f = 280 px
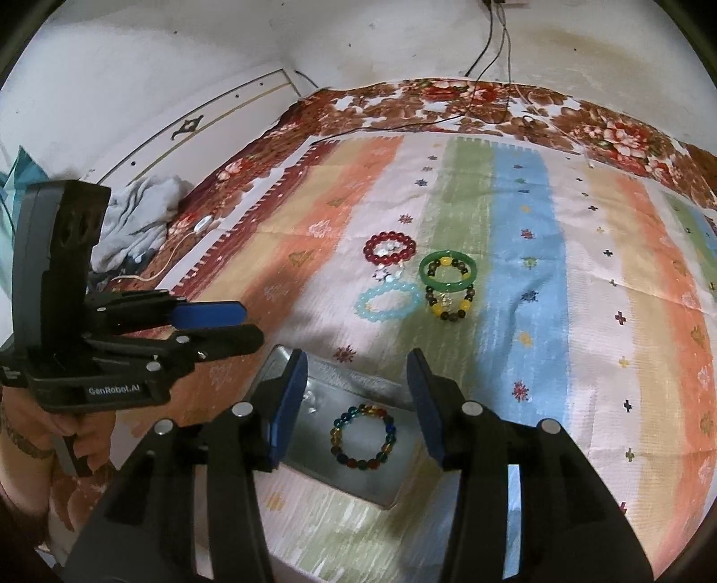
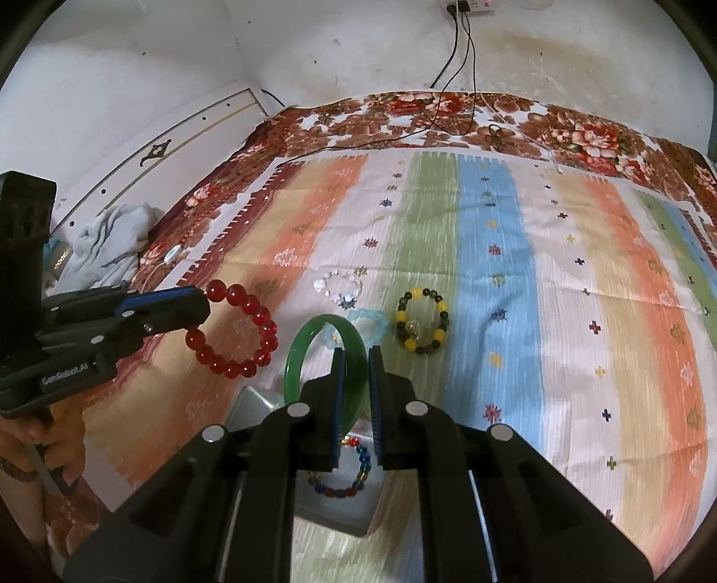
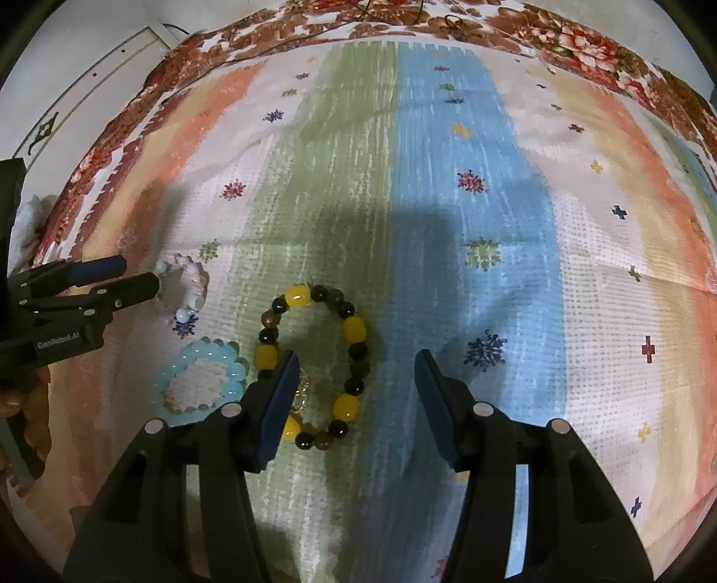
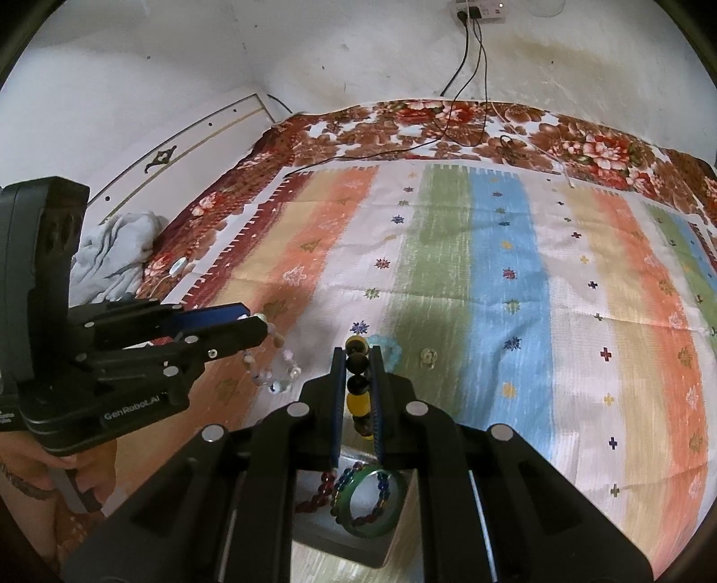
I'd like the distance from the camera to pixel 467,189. Around 51.6 cm.
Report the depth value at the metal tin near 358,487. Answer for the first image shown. Around 20.0 cm.
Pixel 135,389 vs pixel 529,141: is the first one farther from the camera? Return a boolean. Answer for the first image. False
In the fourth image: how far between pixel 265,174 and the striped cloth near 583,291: Around 84.9 cm.
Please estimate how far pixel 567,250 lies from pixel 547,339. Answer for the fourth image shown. Around 19.1 cm.
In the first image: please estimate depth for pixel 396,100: Around 79.1 cm.
